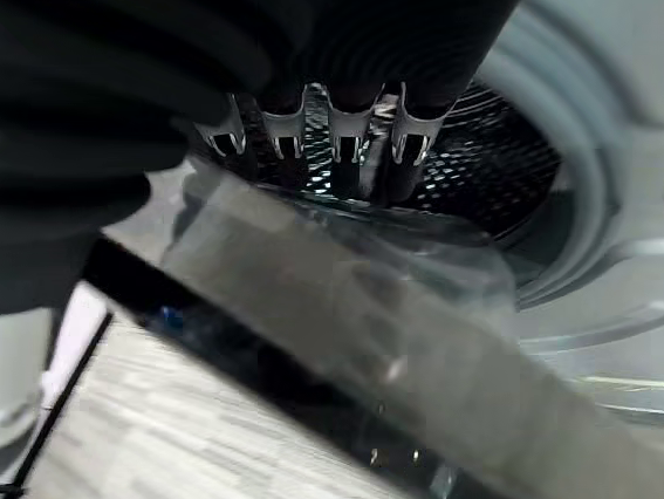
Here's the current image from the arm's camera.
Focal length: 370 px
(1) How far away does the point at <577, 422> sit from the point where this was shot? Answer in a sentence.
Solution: From the lens, the point at <577, 422> is about 12.2 cm away.
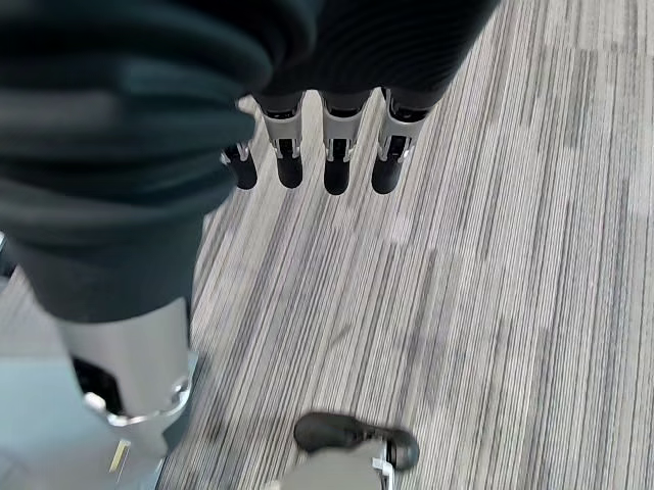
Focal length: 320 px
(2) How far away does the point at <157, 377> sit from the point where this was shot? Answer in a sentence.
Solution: From the lens, the point at <157, 377> is about 6.3 cm away.
